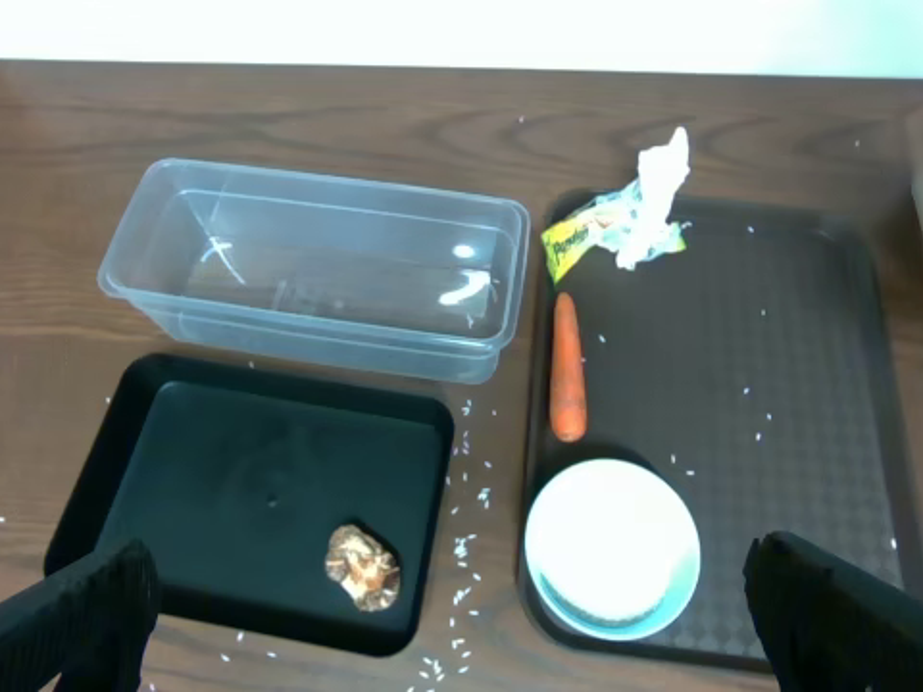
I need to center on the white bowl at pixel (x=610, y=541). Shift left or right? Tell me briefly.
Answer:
Right, I think.
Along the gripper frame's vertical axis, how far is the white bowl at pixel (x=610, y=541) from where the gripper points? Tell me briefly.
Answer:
Go 258 mm down.
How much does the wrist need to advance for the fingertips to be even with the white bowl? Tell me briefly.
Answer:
Roughly 278 mm.
